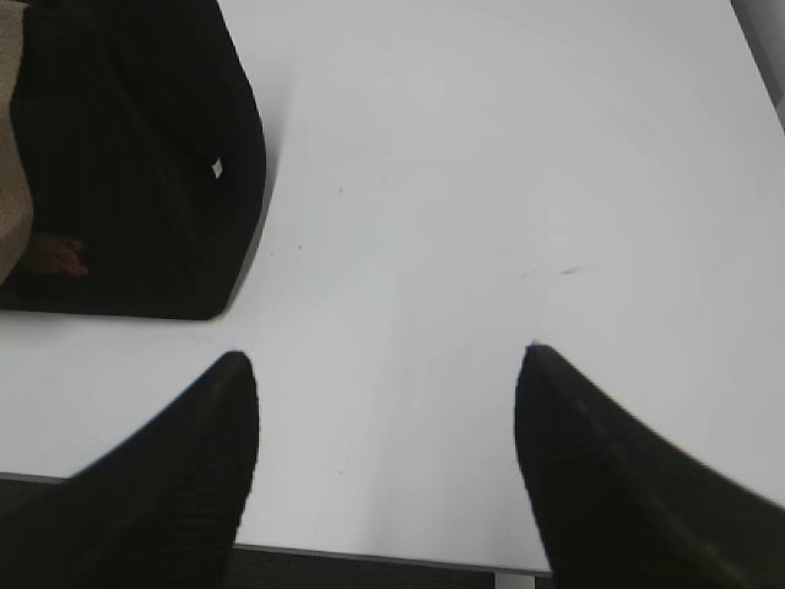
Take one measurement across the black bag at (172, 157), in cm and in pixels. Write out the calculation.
True size ≈ 15.2 cm
Edge pixels: (19, 149), (264, 163)
Size in the image = √((264 - 19)² + (163 - 149)²) = 245 px
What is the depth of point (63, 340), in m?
0.384
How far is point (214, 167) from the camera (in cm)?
39.3
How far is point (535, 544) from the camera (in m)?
0.320
